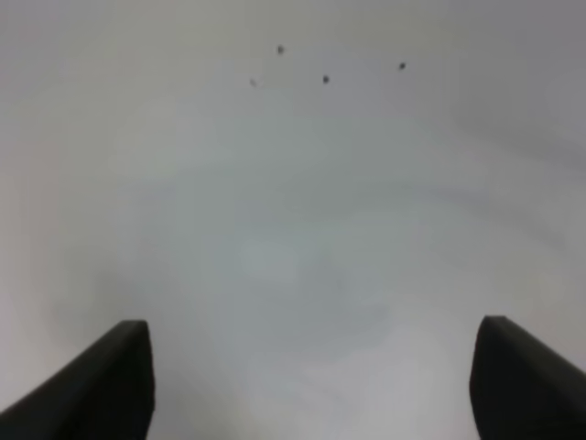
In this image, the depth of the spot at [341, 348] is roughly 32.8 centimeters.
In the depth comparison of the spot at [469, 327] and the spot at [313, 81], the closer one is the spot at [313, 81].
The spot at [237, 285] has a depth from the camera of 31.2 centimeters.
The camera's distance to the spot at [560, 285] comes out to 30.8 centimeters.
The spot at [469, 327] and the spot at [313, 81] are 16.6 centimeters apart.
The spot at [104, 203] has a depth from the camera of 29.2 centimeters.
Measured in 3D, the distance from the spot at [237, 285] to the spot at [341, 348] is 7.3 centimeters.
Taking depth into account, the spot at [560, 285] and the spot at [104, 203] are 25.0 centimeters apart.
